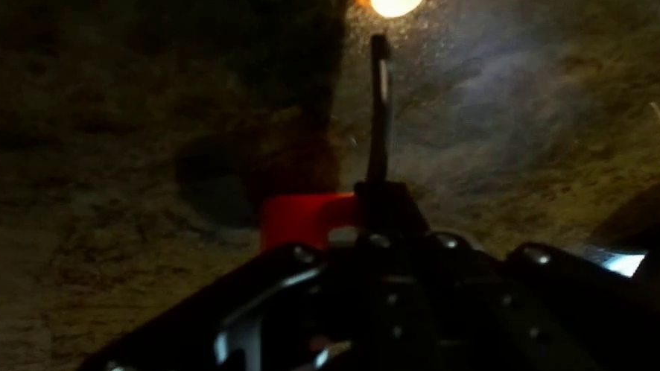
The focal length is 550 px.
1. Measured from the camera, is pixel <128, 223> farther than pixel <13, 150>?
Yes.
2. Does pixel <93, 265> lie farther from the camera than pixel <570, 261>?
Yes.
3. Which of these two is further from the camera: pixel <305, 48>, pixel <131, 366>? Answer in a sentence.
Of pixel <305, 48> and pixel <131, 366>, the more remote from the camera is pixel <305, 48>.
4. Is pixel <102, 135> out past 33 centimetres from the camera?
No.
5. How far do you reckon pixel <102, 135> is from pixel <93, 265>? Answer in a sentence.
The actual distance between pixel <102, 135> and pixel <93, 265> is close to 8.1 centimetres.
